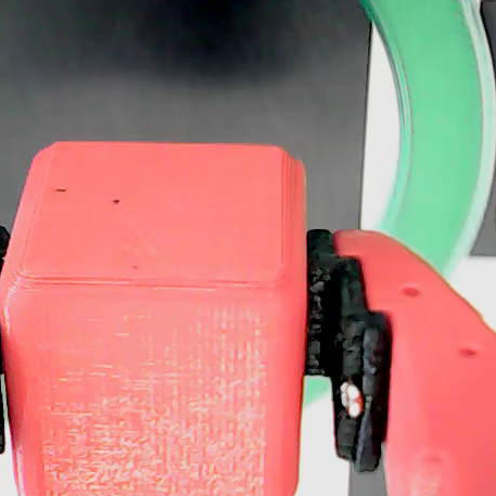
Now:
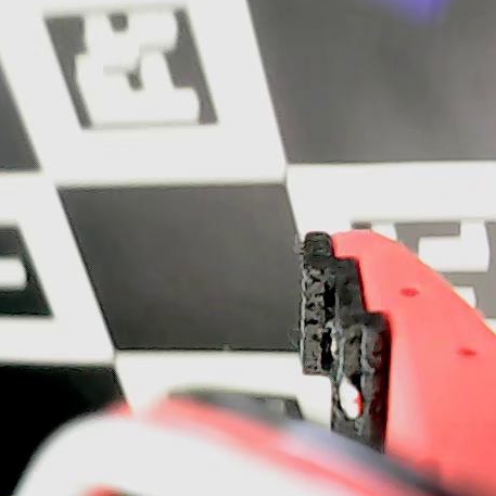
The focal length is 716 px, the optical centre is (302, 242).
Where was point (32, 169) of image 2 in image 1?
out of view
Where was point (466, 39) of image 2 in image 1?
out of view
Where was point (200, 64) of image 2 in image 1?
out of view
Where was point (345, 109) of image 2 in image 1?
out of view
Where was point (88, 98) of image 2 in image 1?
out of view
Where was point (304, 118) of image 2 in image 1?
out of view
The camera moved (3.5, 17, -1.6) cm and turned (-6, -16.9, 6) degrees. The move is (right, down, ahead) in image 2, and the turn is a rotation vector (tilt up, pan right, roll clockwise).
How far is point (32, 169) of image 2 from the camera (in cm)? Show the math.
In image 1: out of view, so can't triangulate
Depth by eye ≈ 21.5 cm
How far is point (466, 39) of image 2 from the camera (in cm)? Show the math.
In image 1: out of view, so can't triangulate
Depth by eye ≈ 16.4 cm
